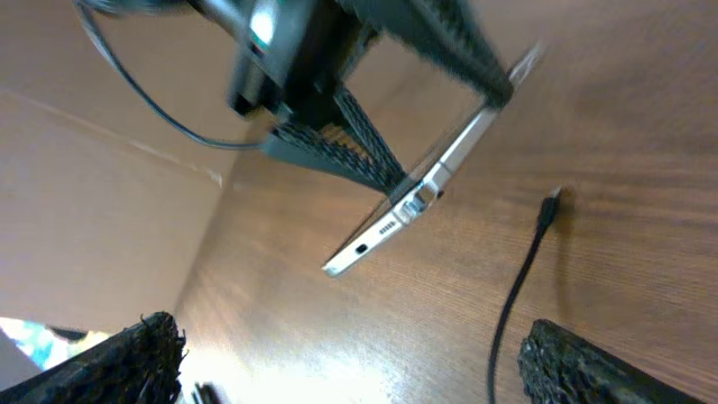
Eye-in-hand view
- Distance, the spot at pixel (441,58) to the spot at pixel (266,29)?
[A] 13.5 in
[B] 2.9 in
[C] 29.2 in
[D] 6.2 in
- [B]
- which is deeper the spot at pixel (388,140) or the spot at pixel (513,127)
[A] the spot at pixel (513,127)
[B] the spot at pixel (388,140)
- [B]
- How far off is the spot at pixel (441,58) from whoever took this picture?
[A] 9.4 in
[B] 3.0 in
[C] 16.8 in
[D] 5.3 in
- [D]
